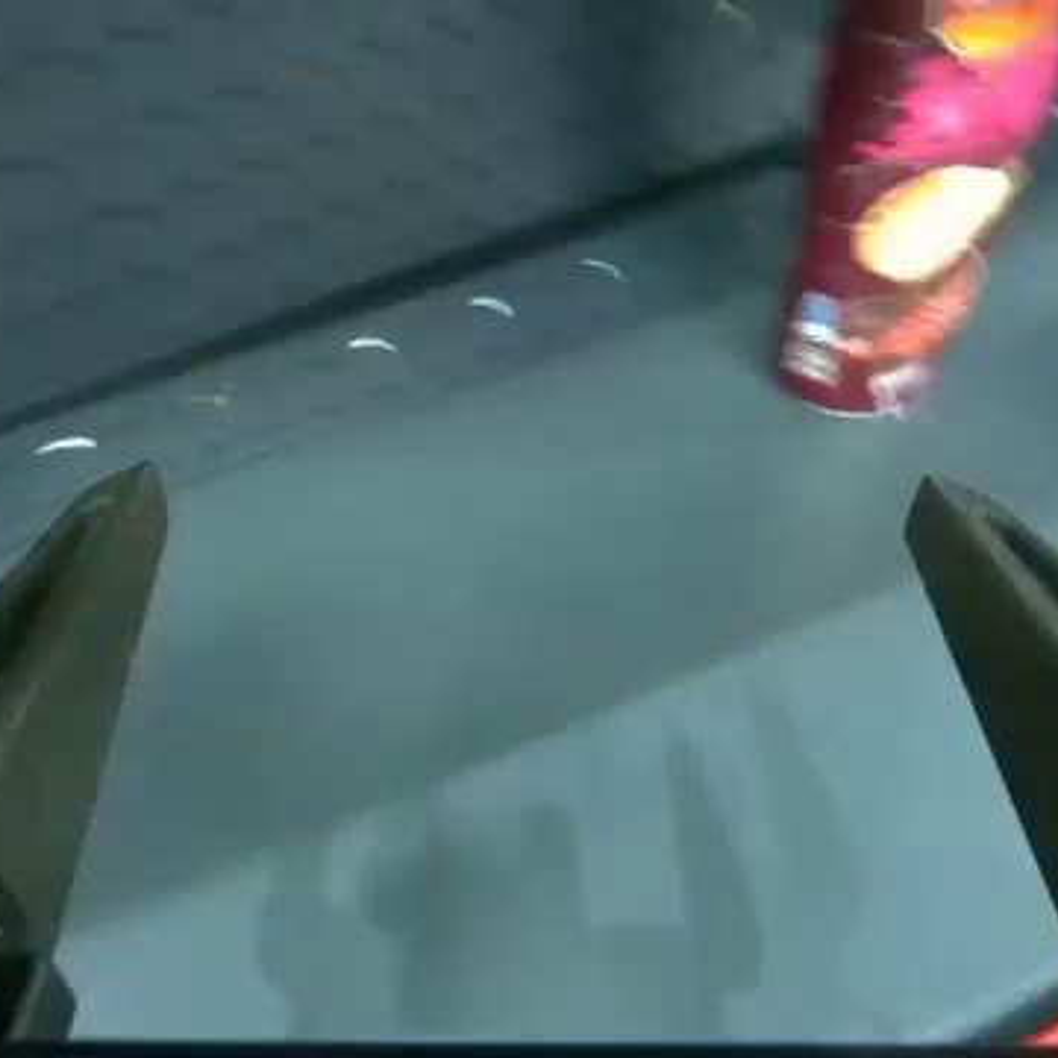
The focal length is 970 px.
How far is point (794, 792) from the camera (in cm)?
28.6
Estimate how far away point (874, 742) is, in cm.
29.5
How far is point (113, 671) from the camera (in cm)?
11.0
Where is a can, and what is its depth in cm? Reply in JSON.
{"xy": [947, 69], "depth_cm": 28.3}
